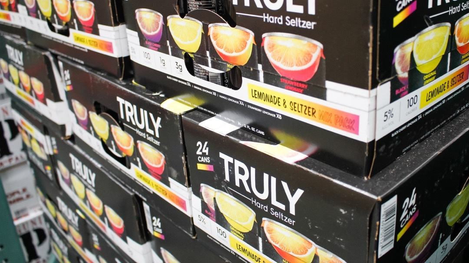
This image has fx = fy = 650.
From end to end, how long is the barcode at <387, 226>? ~2.0 inches
